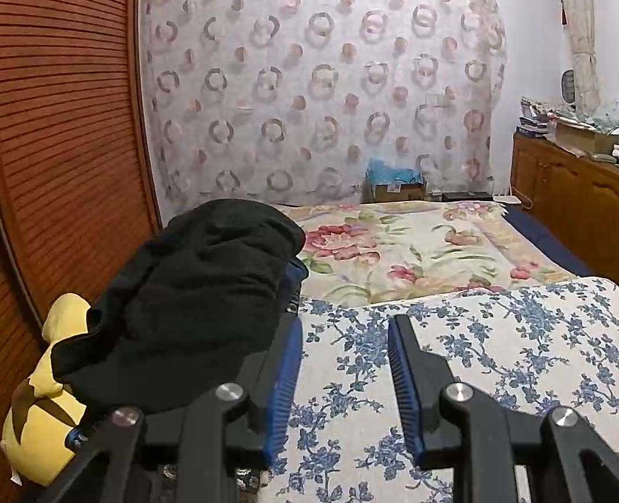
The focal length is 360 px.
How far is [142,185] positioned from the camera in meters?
1.157

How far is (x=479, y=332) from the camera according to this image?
38.5 centimetres

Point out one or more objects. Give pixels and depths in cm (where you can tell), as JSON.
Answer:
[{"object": "yellow plush", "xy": [37, 428]}, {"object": "black garment", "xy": [200, 288], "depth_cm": 27.6}]

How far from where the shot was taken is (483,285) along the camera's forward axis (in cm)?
92.0

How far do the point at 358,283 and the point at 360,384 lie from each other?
66.8 cm

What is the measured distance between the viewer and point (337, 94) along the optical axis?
6.268 feet

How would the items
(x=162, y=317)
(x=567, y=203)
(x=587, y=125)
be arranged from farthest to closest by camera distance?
(x=567, y=203) > (x=587, y=125) > (x=162, y=317)

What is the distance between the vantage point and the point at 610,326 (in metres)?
0.343

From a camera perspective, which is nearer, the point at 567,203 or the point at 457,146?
the point at 567,203

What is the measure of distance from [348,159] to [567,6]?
178.0cm

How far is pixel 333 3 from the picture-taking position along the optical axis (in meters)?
1.662

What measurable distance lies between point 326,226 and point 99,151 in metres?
0.875

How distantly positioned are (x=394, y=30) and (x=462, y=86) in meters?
0.533

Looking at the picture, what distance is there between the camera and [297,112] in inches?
76.75

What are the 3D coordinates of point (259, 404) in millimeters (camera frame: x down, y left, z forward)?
(35, 12, 76)

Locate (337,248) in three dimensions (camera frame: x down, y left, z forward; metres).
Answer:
(-0.010, -0.095, 1.218)

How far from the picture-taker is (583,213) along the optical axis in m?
1.403
